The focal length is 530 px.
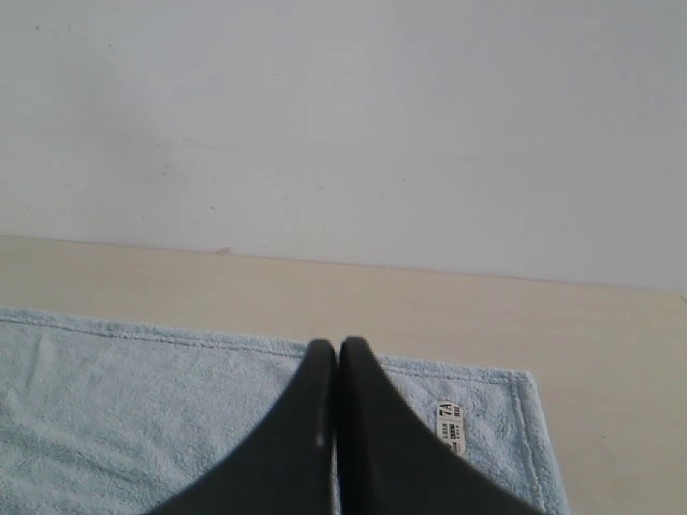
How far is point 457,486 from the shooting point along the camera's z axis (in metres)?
0.065

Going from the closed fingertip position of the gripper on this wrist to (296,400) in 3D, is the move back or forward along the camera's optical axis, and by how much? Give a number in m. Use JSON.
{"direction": "back", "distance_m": 0.033}

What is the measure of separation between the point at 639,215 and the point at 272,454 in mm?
639

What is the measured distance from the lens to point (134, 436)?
0.390 metres

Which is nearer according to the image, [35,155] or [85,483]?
[85,483]

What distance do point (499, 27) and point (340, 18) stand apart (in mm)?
161

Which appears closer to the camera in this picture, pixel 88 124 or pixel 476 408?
pixel 476 408

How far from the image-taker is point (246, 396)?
44.0 cm

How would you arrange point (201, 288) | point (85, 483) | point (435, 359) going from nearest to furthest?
point (85, 483)
point (435, 359)
point (201, 288)

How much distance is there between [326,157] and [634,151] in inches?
13.24

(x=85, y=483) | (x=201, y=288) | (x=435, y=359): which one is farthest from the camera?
(x=201, y=288)

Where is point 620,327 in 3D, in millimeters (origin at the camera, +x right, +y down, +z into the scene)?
(298, 100, 569)

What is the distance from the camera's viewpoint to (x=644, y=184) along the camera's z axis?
0.588 m

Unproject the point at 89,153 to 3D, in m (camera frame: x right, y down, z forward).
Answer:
(-0.315, -0.100, 0.667)

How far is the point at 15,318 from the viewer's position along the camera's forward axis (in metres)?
0.543

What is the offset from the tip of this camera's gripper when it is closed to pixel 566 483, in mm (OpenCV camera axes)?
(156, 140, 249)

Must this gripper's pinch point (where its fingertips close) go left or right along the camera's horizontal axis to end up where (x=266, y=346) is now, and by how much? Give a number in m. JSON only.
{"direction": "left", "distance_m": 0.071}

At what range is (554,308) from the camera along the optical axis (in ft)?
1.985

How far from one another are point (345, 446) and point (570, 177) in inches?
22.21

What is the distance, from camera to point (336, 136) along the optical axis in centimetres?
61.2

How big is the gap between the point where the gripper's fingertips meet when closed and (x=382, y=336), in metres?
0.423

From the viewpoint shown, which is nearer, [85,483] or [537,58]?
[85,483]

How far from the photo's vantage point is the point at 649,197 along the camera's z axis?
595 millimetres

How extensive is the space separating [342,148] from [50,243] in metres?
0.428

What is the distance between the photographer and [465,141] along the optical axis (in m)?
0.594

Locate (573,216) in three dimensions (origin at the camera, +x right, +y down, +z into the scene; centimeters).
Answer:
(27.0, -2.1, 61.7)

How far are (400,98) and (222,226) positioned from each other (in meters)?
0.281
